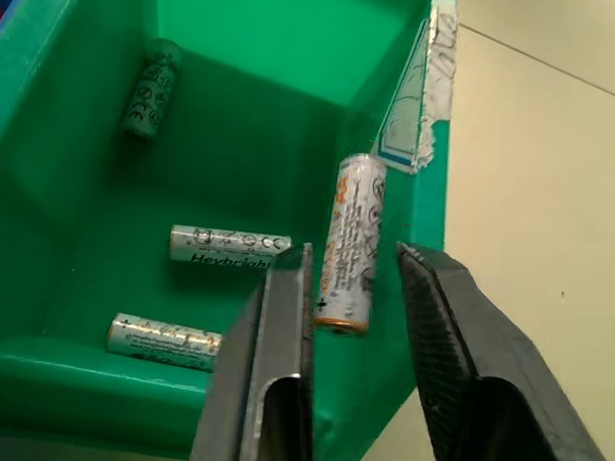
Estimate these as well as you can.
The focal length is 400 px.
If I drew a straight line from the surface at [65, 21] to the surface at [157, 260], how long would it be? Tell me briefly.
The distance from the surface at [65, 21] to the surface at [157, 260] is 86 millimetres.
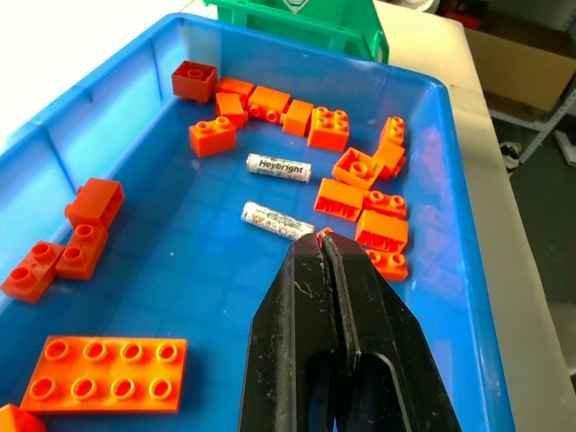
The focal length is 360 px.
If I drew a straight line from the surface at [148, 153] to the surface at [37, 205], how long would it be? Tell me briefly.
The distance from the surface at [148, 153] to the surface at [37, 205] is 87 millimetres.
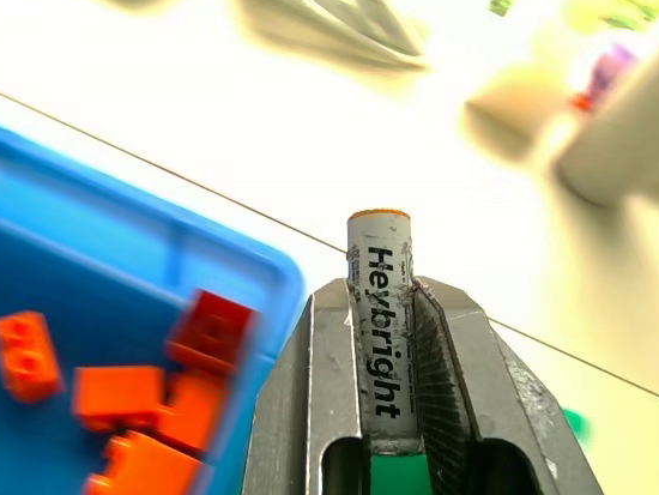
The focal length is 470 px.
If I drew a straight line from the surface at [388, 4] to the surface at [471, 352], how long would it be? Tell me briefly.
The distance from the surface at [388, 4] to the surface at [471, 352] is 350 millimetres.
